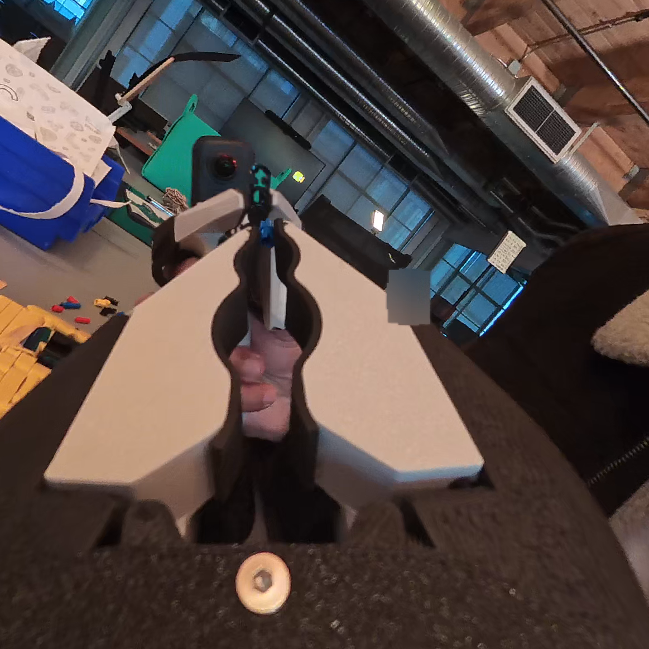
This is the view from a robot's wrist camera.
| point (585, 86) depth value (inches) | 163.7 |
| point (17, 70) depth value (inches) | 19.3 |
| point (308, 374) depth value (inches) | 3.3 |
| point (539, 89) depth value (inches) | 141.4 |
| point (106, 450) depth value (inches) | 2.6 |
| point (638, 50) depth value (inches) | 136.0 |
